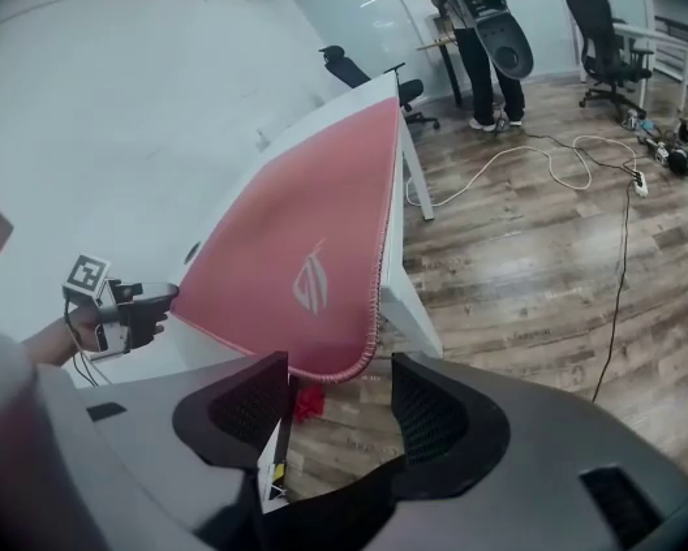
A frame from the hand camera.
The spot at pixel 378,164 is how far from the spot at pixel 198,193? [cm] Just the number. Answer: 77.6
camera-to-spot at pixel 198,193 minus camera-to-spot at pixel 378,164? [cm] Just the number. Answer: 44.8
Which has the lower depth value, the spot at pixel 222,111 or the spot at pixel 175,130? Answer: spot at pixel 175,130
Can you tell me which is farther away, the spot at pixel 256,240 or the spot at pixel 467,115? Answer: spot at pixel 467,115
how far apart the spot at pixel 175,130 and the spot at pixel 256,240
[cm] Just the number. Answer: 82.0
How far apart, point to point, are the spot at pixel 222,111 and the spot at pixel 467,115? [cm] Just the number. Answer: 211.4
What distance separates the spot at pixel 388,422 from the camera? [cm] Just the number. Answer: 65.3
